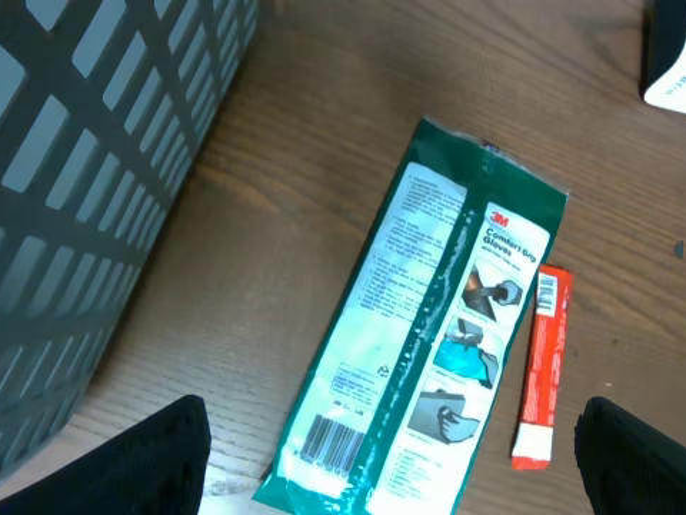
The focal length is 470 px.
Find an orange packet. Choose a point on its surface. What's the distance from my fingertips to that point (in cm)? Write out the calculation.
Where the fingertips would meet: at (384, 422), depth ≈ 9.5 cm
Orange packet: at (555, 279), depth ≈ 37.3 cm
Ahead = object depth - fingertip depth = 37.3 - 9.5 = 27.8 cm
Right of the fingertips ≈ 13.5 cm
Down from the fingertips ≈ -1.6 cm
Distance = √(ahead² + right² + down²) = √(27.8² + 13.5² + (-1.6)²) = 30.9 cm
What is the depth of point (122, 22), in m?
0.135
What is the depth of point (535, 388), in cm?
35.3
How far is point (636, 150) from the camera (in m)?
0.412
